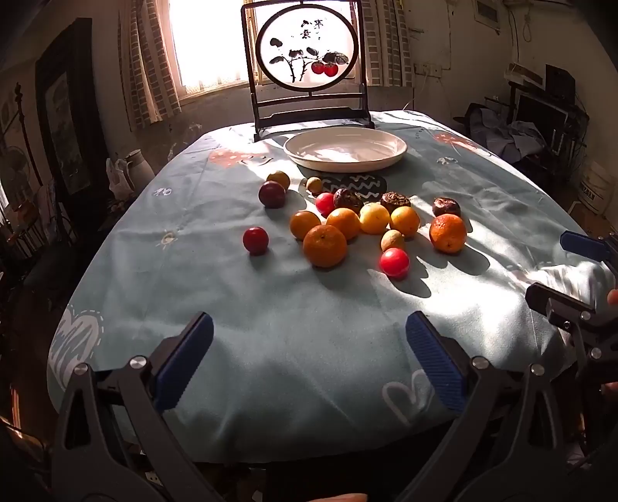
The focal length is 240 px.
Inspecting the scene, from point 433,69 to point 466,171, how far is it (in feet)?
4.03

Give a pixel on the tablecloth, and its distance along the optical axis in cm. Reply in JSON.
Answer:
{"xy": [240, 309], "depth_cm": 21.5}

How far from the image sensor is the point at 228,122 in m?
1.16

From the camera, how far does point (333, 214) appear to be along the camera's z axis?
0.871 feet

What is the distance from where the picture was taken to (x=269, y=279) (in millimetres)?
242

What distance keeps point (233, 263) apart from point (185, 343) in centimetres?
18.4

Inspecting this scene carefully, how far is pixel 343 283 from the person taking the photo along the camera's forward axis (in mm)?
230

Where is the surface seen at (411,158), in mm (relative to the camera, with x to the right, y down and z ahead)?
(216, -182, 448)

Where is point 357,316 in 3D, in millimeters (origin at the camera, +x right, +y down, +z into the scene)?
(41, 61, 196)

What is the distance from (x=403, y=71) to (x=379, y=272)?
1222mm

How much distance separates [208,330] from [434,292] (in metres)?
0.20

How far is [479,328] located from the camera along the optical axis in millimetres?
155

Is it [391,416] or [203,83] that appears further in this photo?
[203,83]

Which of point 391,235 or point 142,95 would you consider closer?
point 391,235

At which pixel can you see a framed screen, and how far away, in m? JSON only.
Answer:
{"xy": [305, 65], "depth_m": 0.559}

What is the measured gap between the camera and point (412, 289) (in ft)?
0.70

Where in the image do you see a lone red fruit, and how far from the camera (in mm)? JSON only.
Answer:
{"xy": [255, 240], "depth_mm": 262}

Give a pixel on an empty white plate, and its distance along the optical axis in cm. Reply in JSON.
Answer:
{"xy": [345, 149], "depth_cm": 49.8}

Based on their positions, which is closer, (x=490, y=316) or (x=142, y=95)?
(x=490, y=316)

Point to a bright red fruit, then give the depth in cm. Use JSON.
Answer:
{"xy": [394, 263], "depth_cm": 21.9}

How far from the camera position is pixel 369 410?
0.13 meters

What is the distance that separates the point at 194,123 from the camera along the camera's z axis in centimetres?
112.8
